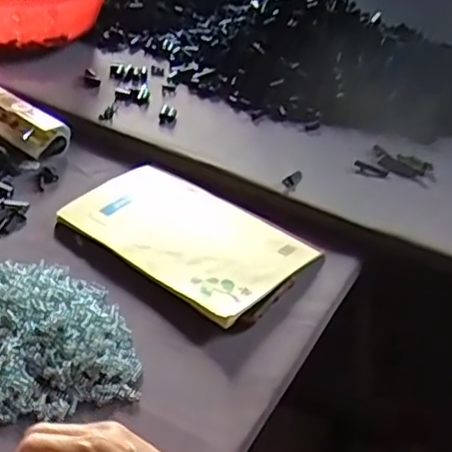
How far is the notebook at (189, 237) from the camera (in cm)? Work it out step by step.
Edges: (80, 195), (274, 300)
True span: about 19.8 cm
Span in pixels = sqrt((274 - 80)^2 + (300 - 195)^2) = 221 px
Focal length: about 620 px
Distance = focal length * true span / span in pixels = 620 * 19.8 / 221 = 55.5 cm
